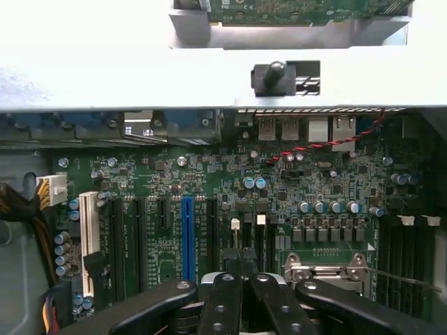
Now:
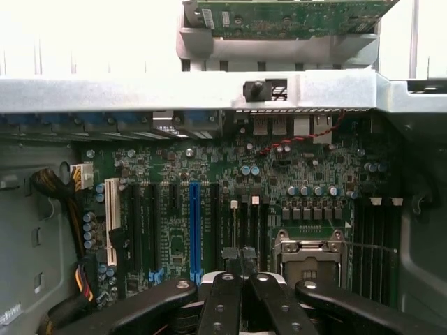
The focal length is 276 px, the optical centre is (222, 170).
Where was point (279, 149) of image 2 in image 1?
[290, 158]
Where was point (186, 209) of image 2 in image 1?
[178, 229]
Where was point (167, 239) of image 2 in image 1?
[155, 264]
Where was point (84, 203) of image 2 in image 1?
[56, 221]
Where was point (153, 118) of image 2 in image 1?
[125, 120]
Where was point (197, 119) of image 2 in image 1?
[184, 122]
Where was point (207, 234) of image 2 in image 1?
[203, 259]
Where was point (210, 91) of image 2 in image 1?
[199, 80]
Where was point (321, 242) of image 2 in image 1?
[339, 268]
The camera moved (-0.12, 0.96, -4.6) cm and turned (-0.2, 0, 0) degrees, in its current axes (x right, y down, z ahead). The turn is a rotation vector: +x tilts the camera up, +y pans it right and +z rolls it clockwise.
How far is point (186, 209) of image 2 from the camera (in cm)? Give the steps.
Match in image 1: (178, 229)
Lens distortion: small
Corrected for the turn = (178, 229) rotated by (0.2, 0, 0) degrees = (178, 228)
Shift in y = 228 - 209 = 19 px
Pixels from centre = 228 - 170 = 58 px
Depth = (focal length * move down - pixels from centre * move ahead) / shift = (276 * 0.96 - 58 * (-4.6)) / 19 = (264.96 - (-266.8)) / 19 = 531.76 / 19 = 28.0 cm
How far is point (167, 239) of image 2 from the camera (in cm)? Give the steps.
Match in image 1: (155, 264)
Lens distortion: small
Corrected for the turn = (155, 264) rotated by (0.2, 0, 0) degrees = (155, 263)
Shift in y = 263 - 239 = 24 px
Pixels from centre = 263 - 170 = 93 px
Depth = (focal length * move down - pixels from centre * move ahead) / shift = (276 * 0.96 - 93 * (-4.6)) / 24 = (264.96 - (-427.8)) / 24 = 692.76 / 24 = 28.9 cm
